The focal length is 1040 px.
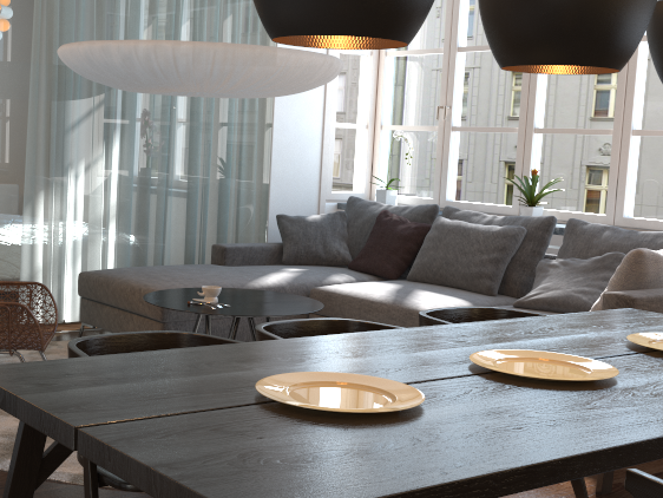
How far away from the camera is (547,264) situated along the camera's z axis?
5.64 m

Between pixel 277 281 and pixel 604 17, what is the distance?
3.78 meters

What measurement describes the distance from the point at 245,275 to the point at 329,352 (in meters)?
3.41

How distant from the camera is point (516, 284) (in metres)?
5.90

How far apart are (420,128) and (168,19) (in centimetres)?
198

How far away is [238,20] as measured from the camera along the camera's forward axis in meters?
6.90

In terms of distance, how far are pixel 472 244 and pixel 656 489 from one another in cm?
425

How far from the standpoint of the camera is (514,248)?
233 inches

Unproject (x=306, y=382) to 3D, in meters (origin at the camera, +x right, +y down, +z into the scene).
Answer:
(-0.06, 0.30, 2.30)

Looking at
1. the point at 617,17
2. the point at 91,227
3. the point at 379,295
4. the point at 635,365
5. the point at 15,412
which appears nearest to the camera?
the point at 15,412

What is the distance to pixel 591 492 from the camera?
390 centimetres

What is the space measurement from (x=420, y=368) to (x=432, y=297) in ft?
10.1

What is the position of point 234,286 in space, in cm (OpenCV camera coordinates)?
(-54, 21, 574)

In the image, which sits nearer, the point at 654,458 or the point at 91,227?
the point at 654,458

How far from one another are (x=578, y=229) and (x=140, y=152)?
2678 mm

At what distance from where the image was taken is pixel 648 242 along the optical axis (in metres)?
5.42

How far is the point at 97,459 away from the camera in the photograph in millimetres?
1785

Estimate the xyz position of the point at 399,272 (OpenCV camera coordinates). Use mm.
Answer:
(405, 141, 6388)

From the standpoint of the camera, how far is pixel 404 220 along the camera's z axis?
6599 mm

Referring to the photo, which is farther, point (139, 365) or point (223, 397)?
point (139, 365)

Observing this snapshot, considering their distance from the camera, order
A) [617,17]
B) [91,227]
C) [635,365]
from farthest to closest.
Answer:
[91,227]
[635,365]
[617,17]

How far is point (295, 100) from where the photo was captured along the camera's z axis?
23.9 feet

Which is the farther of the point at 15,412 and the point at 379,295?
the point at 379,295
